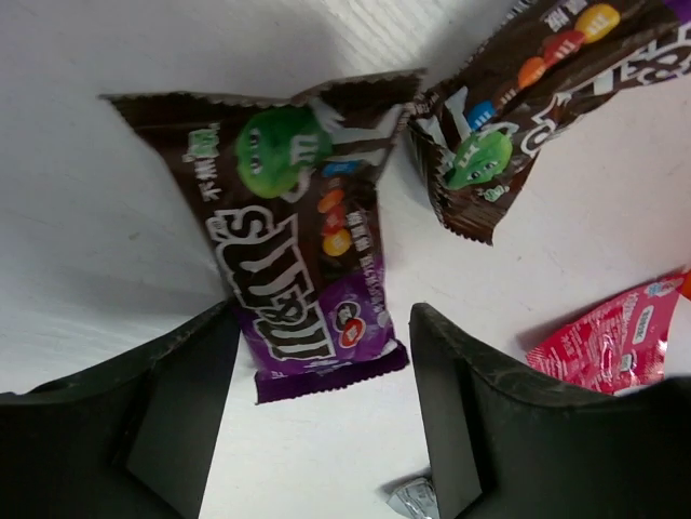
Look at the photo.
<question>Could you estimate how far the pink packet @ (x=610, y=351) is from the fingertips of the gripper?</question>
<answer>19.4 cm.</answer>
